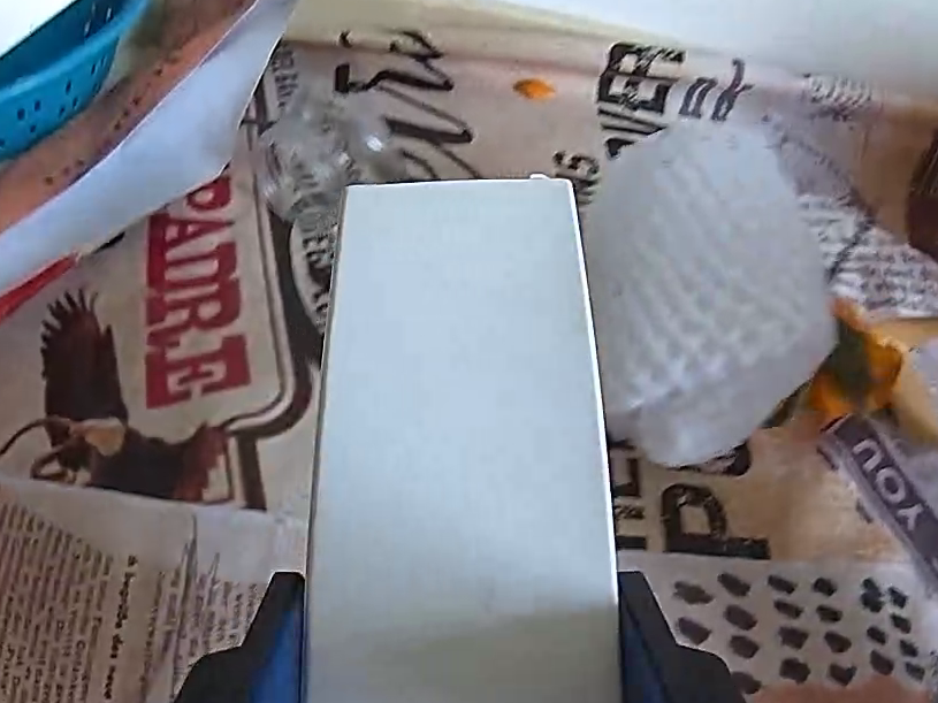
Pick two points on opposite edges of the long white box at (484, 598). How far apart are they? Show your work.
True size ≈ 4.8 cm
Endpoints: (307, 598), (616, 598)
Size in the image = 616 − 307 = 309 px
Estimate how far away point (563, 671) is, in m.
0.101
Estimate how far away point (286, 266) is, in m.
0.262
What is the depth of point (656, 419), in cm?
19.9
